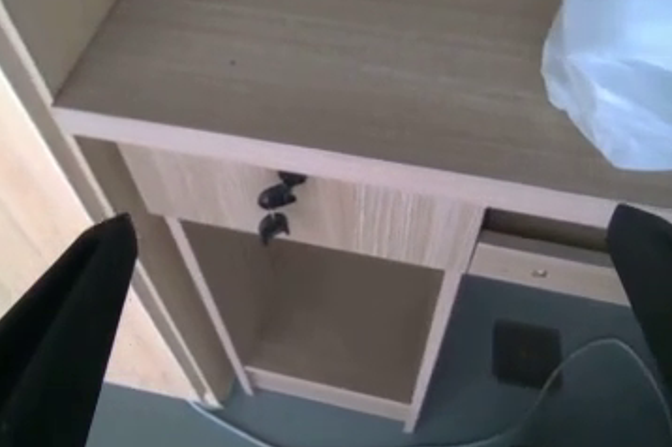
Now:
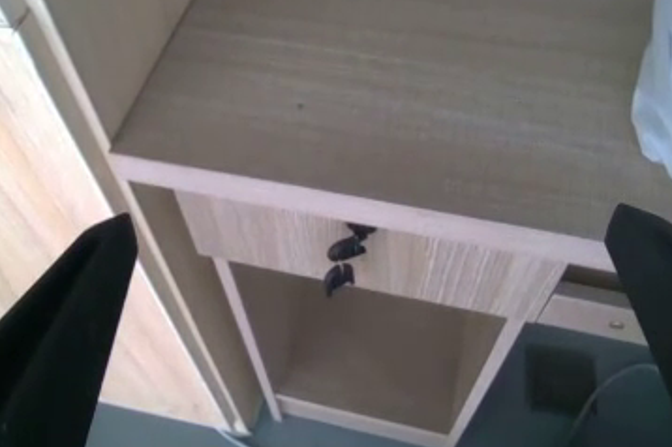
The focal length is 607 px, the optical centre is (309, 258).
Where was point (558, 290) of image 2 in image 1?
[482, 238]
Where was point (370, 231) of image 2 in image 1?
[300, 180]
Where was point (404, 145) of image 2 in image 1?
[329, 97]
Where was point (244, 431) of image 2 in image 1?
[216, 403]
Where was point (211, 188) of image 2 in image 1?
[150, 140]
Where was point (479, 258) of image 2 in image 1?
[404, 204]
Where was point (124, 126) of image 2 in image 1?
[68, 82]
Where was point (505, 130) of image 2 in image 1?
[425, 83]
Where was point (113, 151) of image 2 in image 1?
[56, 104]
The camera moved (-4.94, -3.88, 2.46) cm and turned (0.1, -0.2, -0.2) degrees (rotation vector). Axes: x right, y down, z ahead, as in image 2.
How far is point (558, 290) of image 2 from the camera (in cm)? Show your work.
In image 1: (482, 238)
Lens distortion: small
Corrected for the turn = (482, 238) rotated by (-0.1, 0.2, 0.2) degrees = (484, 240)
Shift in x = 484 - 558 = -74 px
Pixels from centre = 484 - 309 = 175 px
Depth = (focal length × move right - pixels from centre × move ahead) / shift = (607 × (-4.94) - 175 × 2.46) / (-74) = (-2998.58 - 430.5) / (-74) = -3429.08 / (-74) = 46.3 cm
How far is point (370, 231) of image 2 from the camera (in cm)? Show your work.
In image 1: (300, 180)
Lens distortion: small
Corrected for the turn = (300, 180) rotated by (-0.1, 0.2, 0.2) degrees = (302, 181)
Shift in x = 302 - 370 = -68 px
Pixels from centre = 302 - 309 = -7 px
Depth = (focal length × move right - pixels from centre × move ahead) / shift = (607 × (-4.94) - (-7) × 2.46) / (-68) = (-2998.58 - (-17.22)) / (-68) = -2981.36 / (-68) = 43.8 cm
